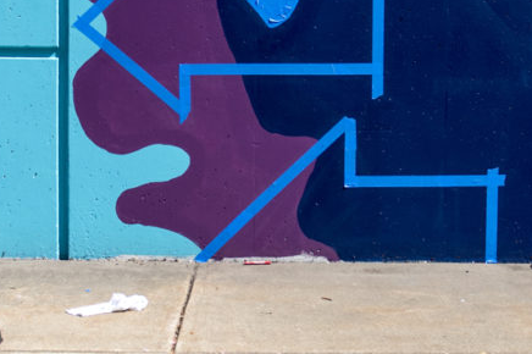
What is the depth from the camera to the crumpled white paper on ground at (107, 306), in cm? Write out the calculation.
Opposite edges: (66, 310), (148, 301)
Actual span across the line of sight ≈ 41.6 cm
Apparent span = sqrt((148 - 66)^2 + (310 - 301)^2) = 82 px
Focal length ≈ 1080 px
Depth = focal length * actual span / apparent span = 1080 * 41.6 / 82 = 547.9 cm
